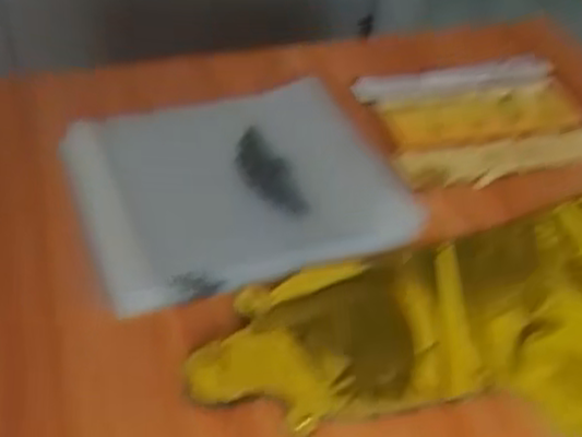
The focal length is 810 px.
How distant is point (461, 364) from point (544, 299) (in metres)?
0.072

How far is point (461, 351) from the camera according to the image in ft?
1.750

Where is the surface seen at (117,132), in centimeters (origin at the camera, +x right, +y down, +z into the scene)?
(-12.9, -6.5, 63.7)

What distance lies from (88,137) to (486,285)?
312 millimetres

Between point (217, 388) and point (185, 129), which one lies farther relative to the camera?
point (185, 129)

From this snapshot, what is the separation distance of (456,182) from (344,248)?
0.111m

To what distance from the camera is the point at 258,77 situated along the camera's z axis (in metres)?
0.748

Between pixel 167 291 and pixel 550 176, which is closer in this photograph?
pixel 167 291

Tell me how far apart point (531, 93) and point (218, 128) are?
27.4cm

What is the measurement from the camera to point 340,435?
0.422 metres

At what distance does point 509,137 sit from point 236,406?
0.333 meters

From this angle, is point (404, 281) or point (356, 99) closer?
point (404, 281)

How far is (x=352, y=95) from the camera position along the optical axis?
699 mm

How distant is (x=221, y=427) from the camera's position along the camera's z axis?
44.1 cm

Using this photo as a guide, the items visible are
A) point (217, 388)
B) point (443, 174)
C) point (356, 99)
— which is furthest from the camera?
point (356, 99)

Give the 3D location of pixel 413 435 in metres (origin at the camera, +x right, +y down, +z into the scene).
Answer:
(0.063, 0.111, 0.412)

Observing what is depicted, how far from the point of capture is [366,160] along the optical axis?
2.012ft

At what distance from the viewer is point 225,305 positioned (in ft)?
1.604

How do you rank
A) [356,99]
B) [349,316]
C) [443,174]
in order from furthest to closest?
[356,99], [443,174], [349,316]

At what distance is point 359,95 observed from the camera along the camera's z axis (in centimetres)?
72.3

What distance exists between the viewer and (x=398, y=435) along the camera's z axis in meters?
0.413

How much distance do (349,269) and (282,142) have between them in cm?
14.6

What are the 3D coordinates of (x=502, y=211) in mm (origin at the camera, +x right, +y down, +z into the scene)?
(162, -5, 606)
